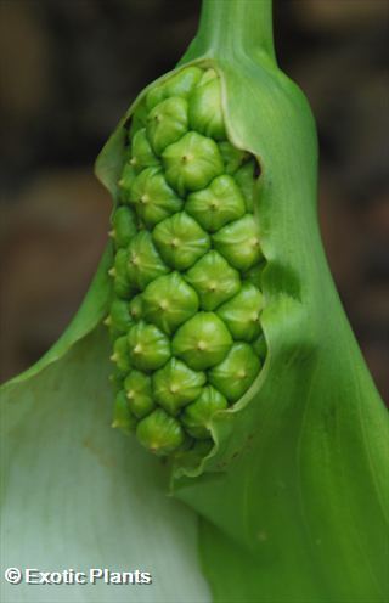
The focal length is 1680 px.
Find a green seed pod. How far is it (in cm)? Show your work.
Location: (184, 266)
Edge pixels: (184, 460), (191, 66)
Size in the image = sqrt((191 - 184)**2 + (460 - 66)**2) = 394 px
Physical size ~ 6.4 cm
Distance = focal length * physical size / size in the image = 1680 * 6.4 / 394 = 27.3 cm
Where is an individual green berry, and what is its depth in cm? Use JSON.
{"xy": [207, 110], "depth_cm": 27.1}
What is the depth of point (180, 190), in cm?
27.3
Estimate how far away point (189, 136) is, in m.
0.272
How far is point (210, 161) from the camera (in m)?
0.271
